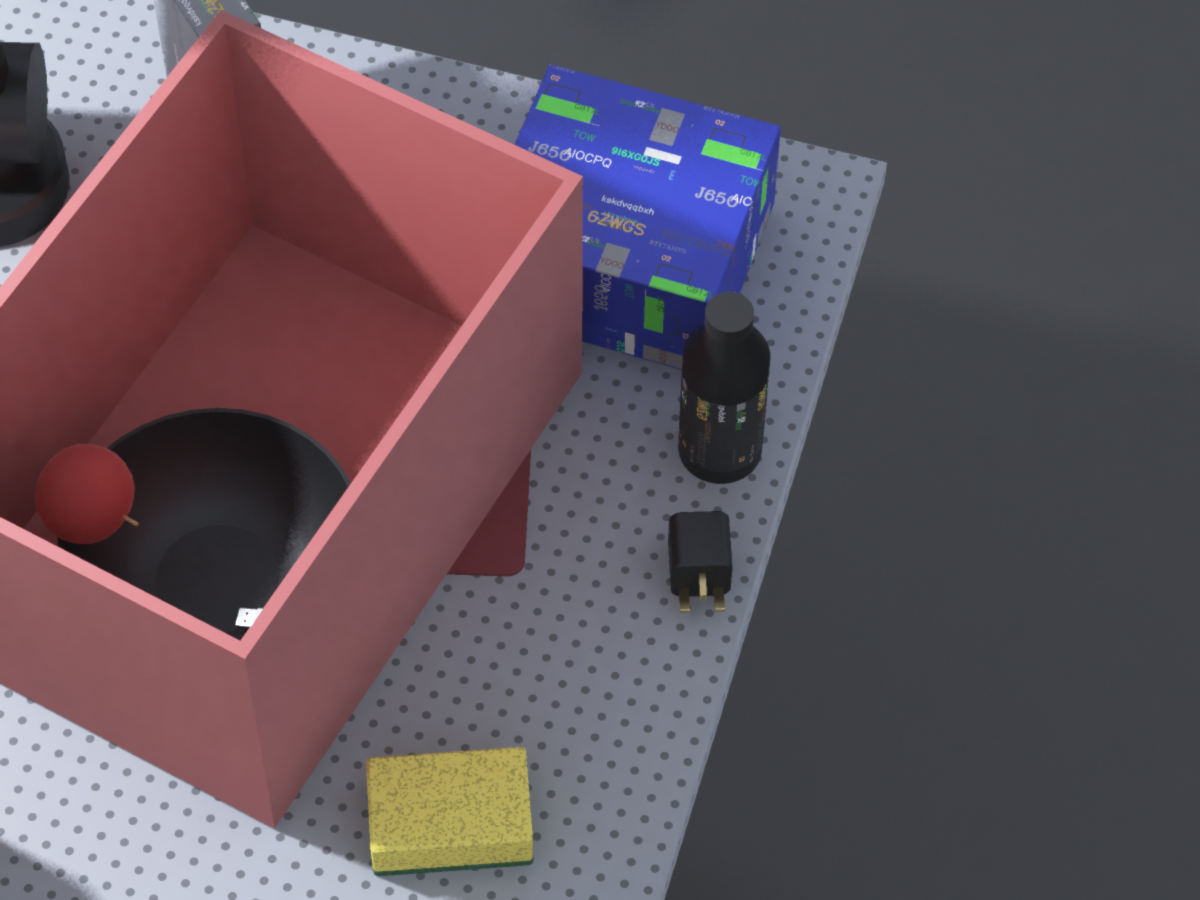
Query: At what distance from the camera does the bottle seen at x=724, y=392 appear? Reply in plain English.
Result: Estimated at 2.11 m.
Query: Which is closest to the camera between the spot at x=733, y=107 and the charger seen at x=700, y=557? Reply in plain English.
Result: The charger seen at x=700, y=557 is nearer the lens.
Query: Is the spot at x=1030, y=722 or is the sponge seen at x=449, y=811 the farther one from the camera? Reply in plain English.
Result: The spot at x=1030, y=722 lies farther out.
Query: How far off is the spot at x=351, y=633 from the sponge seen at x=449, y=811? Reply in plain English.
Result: roughly 0.12 m
